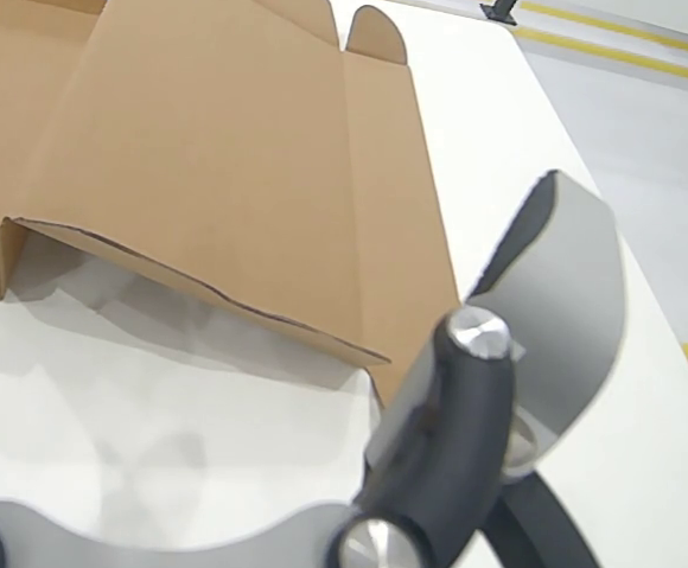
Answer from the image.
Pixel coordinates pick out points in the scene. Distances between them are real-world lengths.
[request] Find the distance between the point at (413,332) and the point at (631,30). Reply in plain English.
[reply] Close to 121.1 inches.
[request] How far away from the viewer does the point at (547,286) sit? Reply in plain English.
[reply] Close to 4.0 inches.
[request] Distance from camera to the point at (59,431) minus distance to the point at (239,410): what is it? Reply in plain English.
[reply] My estimate is -1.7 inches.
